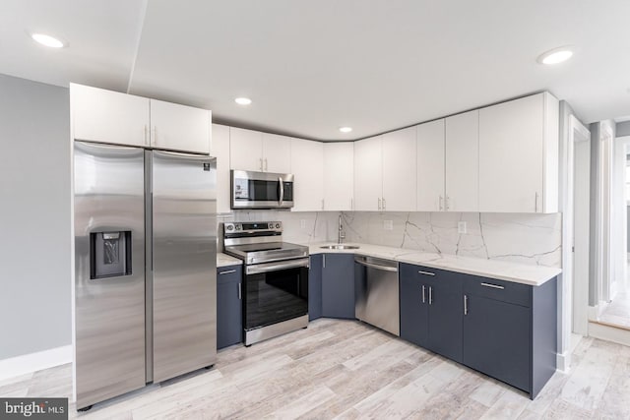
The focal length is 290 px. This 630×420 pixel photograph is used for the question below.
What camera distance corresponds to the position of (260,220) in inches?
144

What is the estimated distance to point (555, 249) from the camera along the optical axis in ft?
8.43

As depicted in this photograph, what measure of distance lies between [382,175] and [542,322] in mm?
2115

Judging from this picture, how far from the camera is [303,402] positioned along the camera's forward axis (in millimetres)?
2127

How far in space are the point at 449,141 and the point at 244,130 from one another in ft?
7.10

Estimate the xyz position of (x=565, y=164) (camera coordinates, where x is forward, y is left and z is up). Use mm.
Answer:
(2518, -2160, 390)

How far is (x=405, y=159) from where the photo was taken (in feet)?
11.1

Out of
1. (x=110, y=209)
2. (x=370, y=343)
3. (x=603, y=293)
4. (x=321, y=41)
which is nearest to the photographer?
(x=321, y=41)

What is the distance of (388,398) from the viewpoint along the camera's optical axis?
85.4 inches

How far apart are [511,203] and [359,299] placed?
1.89 m

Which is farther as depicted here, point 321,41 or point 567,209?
point 567,209

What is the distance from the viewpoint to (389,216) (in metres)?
3.96

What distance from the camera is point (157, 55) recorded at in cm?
182

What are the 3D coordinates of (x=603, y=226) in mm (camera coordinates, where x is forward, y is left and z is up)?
(3471, -3435, -199)

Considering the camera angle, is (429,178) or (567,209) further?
(429,178)

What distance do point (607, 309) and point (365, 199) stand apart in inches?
131

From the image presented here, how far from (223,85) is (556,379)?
11.8ft

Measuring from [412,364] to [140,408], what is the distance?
219 cm

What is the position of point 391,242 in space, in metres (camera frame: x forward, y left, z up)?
(3.92, -1.02, -0.44)

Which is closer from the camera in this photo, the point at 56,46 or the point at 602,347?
the point at 56,46

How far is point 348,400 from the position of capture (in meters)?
2.15

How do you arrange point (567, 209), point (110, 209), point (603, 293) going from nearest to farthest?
point (110, 209)
point (567, 209)
point (603, 293)

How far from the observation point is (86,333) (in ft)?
6.61
